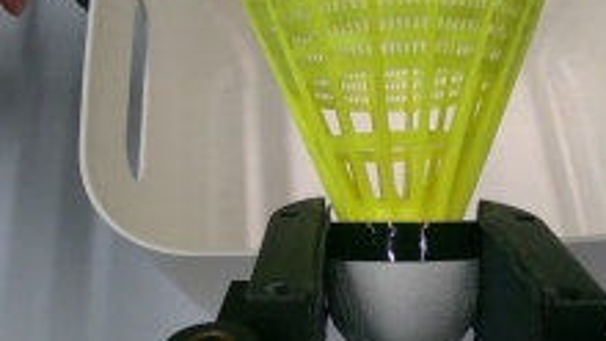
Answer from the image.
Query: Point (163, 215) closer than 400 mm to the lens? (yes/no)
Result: yes
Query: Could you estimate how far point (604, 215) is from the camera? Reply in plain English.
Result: Maybe 322 mm.
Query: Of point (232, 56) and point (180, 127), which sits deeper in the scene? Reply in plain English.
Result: The farther one is point (232, 56).
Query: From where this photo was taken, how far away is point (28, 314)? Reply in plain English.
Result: 313 mm.
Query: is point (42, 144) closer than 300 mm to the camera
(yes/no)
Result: no
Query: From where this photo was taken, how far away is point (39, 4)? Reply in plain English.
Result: 394 mm or so.
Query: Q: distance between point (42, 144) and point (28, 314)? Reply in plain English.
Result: Straight line: 99 mm.
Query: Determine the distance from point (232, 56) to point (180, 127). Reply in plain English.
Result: Somewhere around 76 mm.
